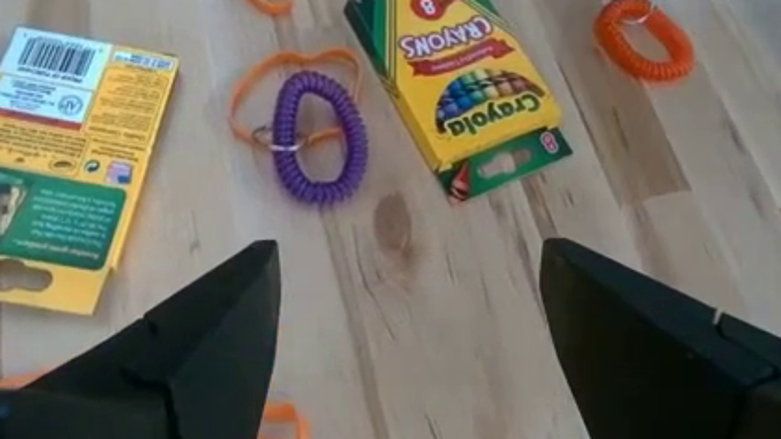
If this camera image were flipped horizontally twice, which side of the orange coil at (627,10) would the purple coil at (305,82) be on: right or left?
(a) left (b) right
a
If this image were projected onto a thin screen and watched from in front of the screen, would the orange coil at (627,10) appear to the right or left of the purple coil at (305,82)?
(a) right (b) left
a
